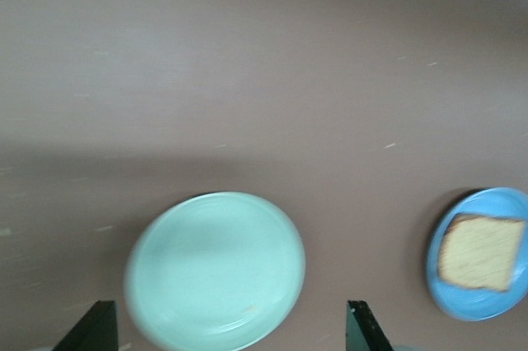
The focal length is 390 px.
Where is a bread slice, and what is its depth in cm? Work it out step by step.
Position in the image: (480, 245)
Edge pixels: (472, 288), (486, 216)
Span in pixels = √((486 - 472)² + (288 - 216)²) = 73 px
Real span ≈ 10.2 cm
Depth = focal length · real span / span in pixels = 390 · 10.2 / 73 = 54.5 cm
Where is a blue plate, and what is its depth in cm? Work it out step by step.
Position in the image: (471, 305)
Edge pixels: (466, 319), (506, 188)
Span in pixels = √((506 - 466)² + (319 - 188)²) = 137 px
Real span ≈ 20.2 cm
Depth = focal length · real span / span in pixels = 390 · 20.2 / 137 = 57.5 cm
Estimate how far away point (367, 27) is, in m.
0.480
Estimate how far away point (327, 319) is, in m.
0.525
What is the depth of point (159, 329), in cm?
44.9
